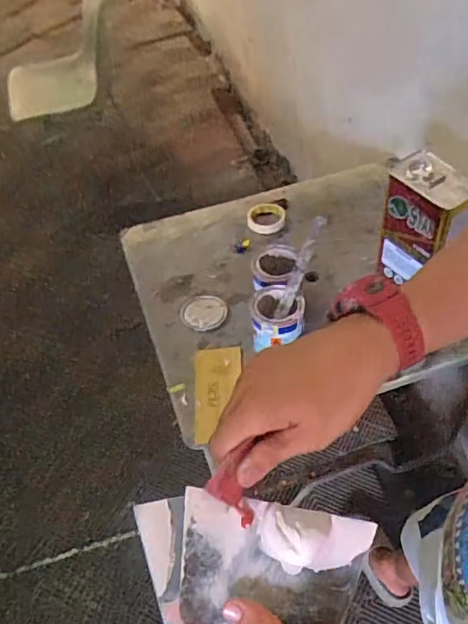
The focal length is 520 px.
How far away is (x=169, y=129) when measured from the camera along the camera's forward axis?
2634mm

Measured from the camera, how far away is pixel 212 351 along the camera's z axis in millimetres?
1071

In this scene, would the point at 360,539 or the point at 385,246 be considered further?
the point at 385,246

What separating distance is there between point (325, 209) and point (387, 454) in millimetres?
738

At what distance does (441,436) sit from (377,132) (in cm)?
89.6

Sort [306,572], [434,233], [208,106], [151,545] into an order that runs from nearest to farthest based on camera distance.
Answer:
[306,572] < [151,545] < [434,233] < [208,106]

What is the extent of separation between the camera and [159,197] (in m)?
2.594

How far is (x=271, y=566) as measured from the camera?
35.2 centimetres

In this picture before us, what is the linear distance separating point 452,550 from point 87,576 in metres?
1.311

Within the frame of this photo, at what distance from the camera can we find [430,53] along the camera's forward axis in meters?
1.113

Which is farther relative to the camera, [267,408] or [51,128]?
[51,128]

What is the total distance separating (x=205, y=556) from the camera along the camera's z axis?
0.361 metres

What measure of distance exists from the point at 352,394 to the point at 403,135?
1.166 meters

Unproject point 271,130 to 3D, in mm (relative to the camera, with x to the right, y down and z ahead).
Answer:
(195, -817, 2690)

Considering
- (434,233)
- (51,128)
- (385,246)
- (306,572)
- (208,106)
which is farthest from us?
(208,106)

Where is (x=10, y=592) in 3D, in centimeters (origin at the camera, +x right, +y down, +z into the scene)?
(-62.6, 78.6, 139.9)

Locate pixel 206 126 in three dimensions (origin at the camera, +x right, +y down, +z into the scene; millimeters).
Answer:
(-114, -831, 2725)

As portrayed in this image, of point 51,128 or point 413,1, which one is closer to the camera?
point 413,1

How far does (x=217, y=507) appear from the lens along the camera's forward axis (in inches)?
14.75

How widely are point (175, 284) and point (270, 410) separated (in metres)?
0.905

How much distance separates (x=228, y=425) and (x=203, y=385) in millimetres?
672

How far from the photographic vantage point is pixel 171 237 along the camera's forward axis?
1408 millimetres

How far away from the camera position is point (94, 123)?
2406 mm
